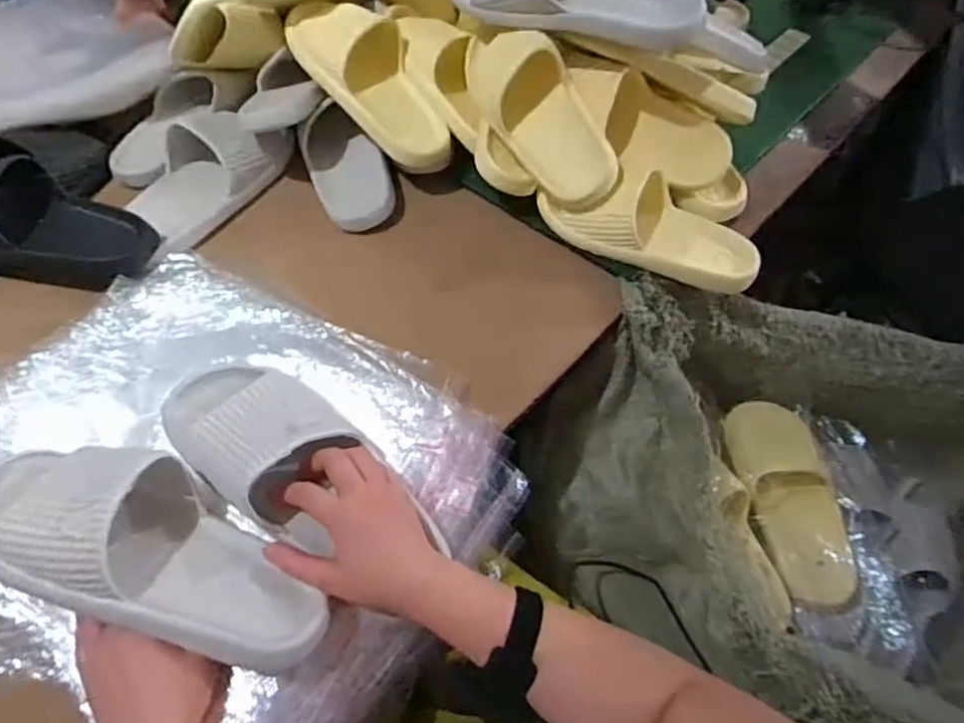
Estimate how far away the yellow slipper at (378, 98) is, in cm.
79.1
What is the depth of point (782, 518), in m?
0.770
